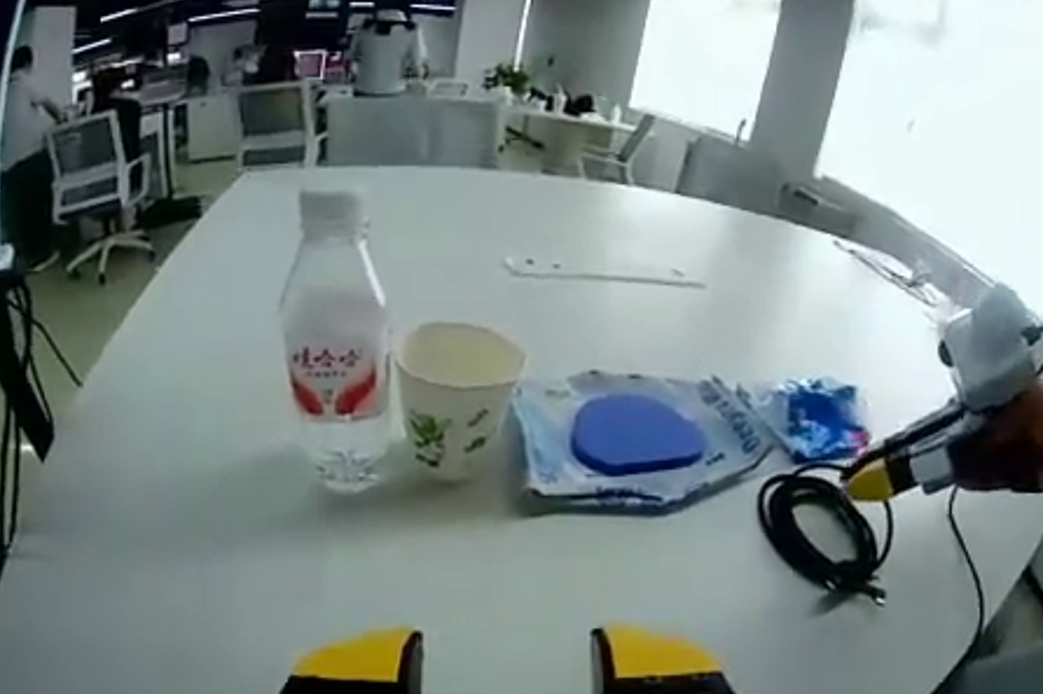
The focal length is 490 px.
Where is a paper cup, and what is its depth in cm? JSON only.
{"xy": [459, 368], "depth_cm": 30.0}
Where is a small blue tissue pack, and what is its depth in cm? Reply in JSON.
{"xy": [616, 442], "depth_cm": 34.0}
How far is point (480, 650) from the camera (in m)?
0.222
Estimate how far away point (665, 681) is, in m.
0.085
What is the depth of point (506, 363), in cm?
28.9
